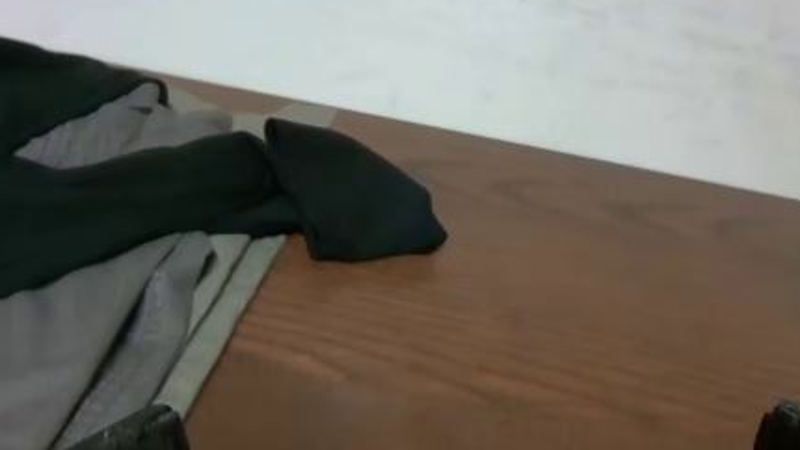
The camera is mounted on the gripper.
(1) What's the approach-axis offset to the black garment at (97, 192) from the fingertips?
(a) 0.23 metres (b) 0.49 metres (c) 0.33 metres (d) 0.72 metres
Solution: (a)
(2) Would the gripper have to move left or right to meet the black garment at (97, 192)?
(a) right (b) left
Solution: (b)
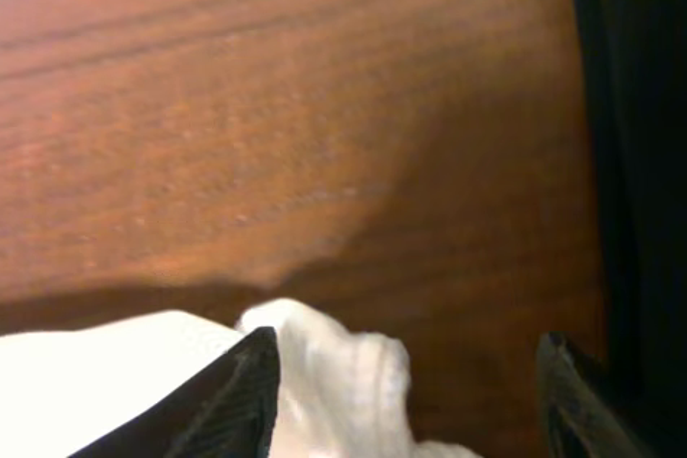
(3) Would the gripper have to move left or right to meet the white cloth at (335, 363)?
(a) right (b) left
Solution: (b)
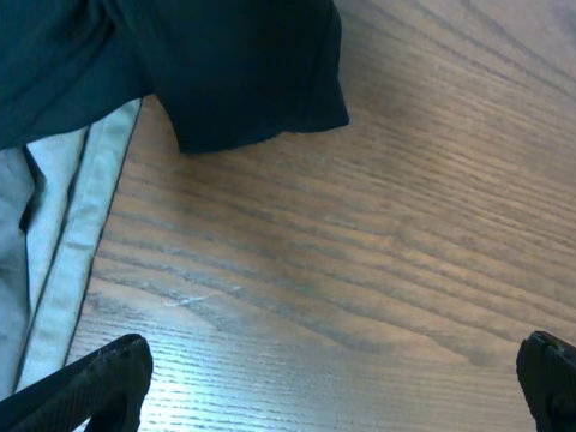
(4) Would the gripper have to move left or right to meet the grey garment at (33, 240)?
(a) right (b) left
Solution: (b)
